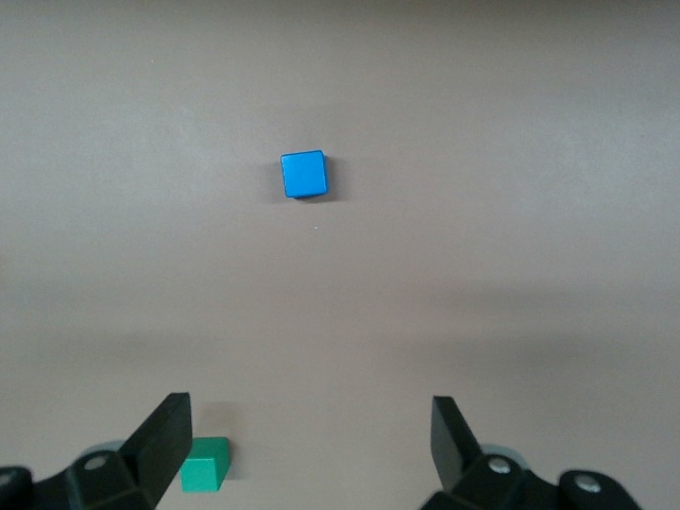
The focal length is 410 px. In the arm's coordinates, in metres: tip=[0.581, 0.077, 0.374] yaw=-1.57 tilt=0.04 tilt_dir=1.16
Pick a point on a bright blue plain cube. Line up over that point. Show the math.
Bright blue plain cube: pixel (303, 169)
Going straight down, the gripper lands at: (342, 272)
Offset right in the picture ≈ -0.043 m
Offset up in the picture ≈ 0.130 m
Picture right, in the arm's axes = (cos(yaw), sin(yaw)) = (cos(-1.57), sin(-1.57)) = (0.001, -1.000)
Picture up, in the arm's axes = (-sin(yaw), cos(yaw)) = (1.000, 0.001)
Move = offset right · picture right + offset up · picture up = -0.043 · (0.001, -1.000) + 0.130 · (1.000, 0.001) = (0.130, 0.043) m
Target = tip + move = (0.581, 0.077) + (0.130, 0.043) = (0.711, 0.120) m
Length of the move = √(0.130² + 0.043²) = 0.137 m
Lined up already (within 0.02 m)? 0.137 ≥ 0.02, so no
